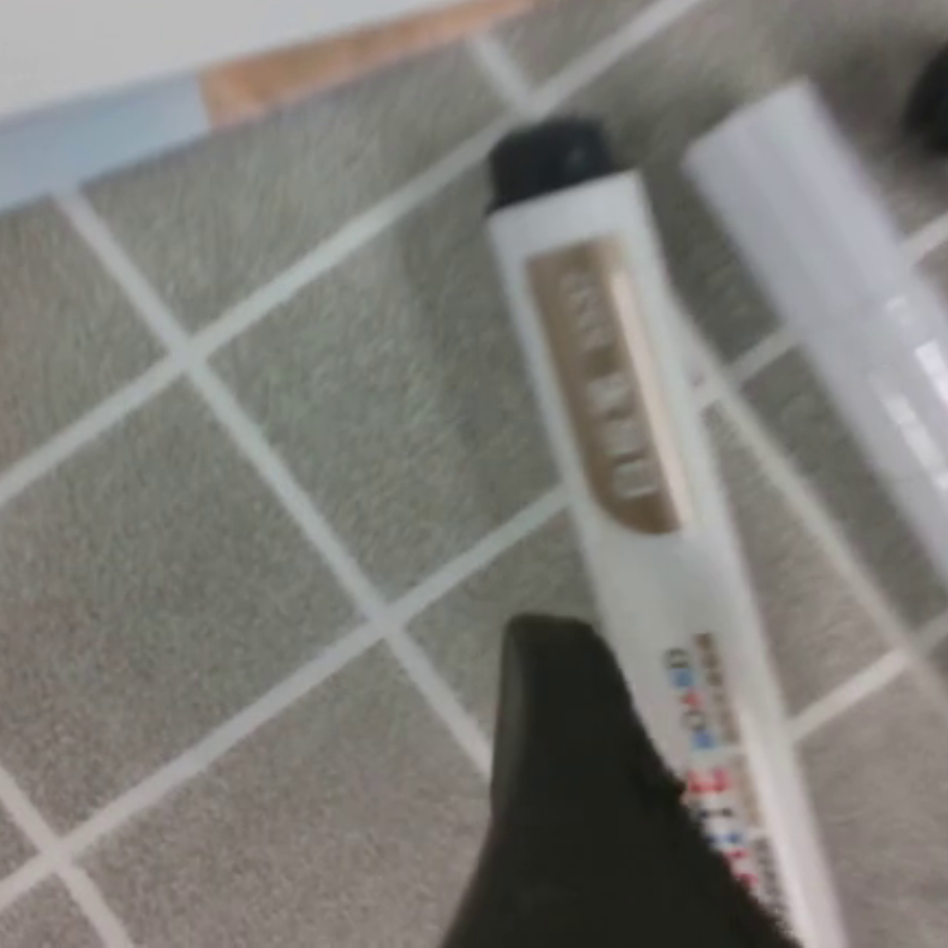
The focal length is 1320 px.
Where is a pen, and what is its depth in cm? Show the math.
Location: (654, 534)
Endpoints: (587, 565), (731, 522)
Span in pixels = √((731 − 587)² + (565 − 522)²) = 150 px
Actual span ≈ 1.6 cm
Depth = focal length × actual span / span in pixels = 1320 × 1.6 / 150 = 14.1 cm
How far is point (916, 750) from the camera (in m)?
0.156
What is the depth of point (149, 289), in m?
0.151
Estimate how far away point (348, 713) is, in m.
0.155
